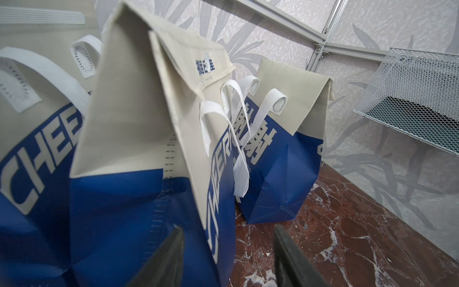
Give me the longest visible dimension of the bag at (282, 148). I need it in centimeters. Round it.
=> Roughly 27 cm at its longest.
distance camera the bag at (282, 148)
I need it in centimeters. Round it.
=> Its depth is about 24 cm.
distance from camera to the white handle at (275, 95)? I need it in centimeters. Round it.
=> 24 cm or so.
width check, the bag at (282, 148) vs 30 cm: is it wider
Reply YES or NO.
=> NO.
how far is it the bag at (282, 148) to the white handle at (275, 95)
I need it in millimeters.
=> Around 76 mm.
